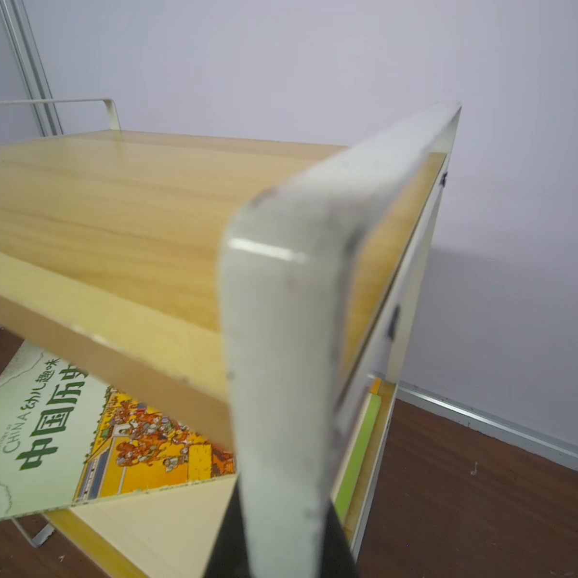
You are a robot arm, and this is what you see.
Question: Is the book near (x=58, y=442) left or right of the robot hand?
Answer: Left.

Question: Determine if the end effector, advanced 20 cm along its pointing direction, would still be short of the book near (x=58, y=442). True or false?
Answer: False.

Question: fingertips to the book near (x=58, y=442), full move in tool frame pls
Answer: Left: 14.9 cm, down: 11.0 cm, forward: 9.9 cm.

